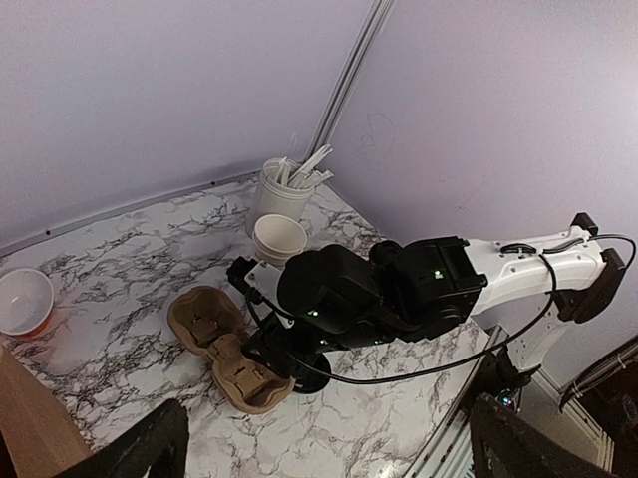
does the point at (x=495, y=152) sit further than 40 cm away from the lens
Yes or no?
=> yes
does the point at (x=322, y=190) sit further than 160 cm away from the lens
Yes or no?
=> no
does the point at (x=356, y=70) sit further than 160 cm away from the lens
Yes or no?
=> no
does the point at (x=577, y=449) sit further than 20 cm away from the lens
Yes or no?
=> yes
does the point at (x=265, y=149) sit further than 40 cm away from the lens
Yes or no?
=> yes
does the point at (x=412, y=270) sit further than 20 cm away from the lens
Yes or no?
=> yes
